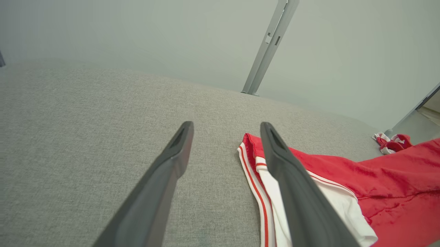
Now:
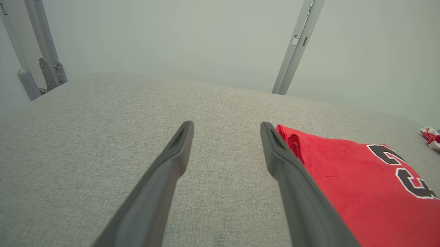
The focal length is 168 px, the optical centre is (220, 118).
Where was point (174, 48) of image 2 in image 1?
[139, 34]
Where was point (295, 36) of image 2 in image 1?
[268, 34]
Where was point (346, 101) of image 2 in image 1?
[311, 101]
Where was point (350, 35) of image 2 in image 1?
[319, 38]
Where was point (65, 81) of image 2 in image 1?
[4, 63]
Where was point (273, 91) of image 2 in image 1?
[243, 90]
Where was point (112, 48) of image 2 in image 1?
[62, 28]
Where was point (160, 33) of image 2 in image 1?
[122, 15]
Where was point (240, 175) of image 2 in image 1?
[200, 195]
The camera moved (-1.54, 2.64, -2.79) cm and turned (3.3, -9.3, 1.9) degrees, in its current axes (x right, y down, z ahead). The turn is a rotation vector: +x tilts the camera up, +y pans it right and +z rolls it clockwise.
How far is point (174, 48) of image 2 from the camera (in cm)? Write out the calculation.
Same point in image 1: (139, 34)
Lens distortion: small
Without the rotation = (139, 34) rotated by (-3.3, 9.3, -1.9) degrees = (170, 52)
Disparity in x = 170 - 174 = -4 px, too small to triangulate
Depth ≈ 67.9 cm
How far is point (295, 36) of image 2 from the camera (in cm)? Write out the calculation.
Same point in image 1: (268, 34)
Lens distortion: small
Without the rotation = (268, 34) rotated by (-3.3, 9.3, -1.9) degrees = (295, 39)
Disparity in y = 39 - 36 = 3 px, too small to triangulate
Depth ≈ 65.8 cm
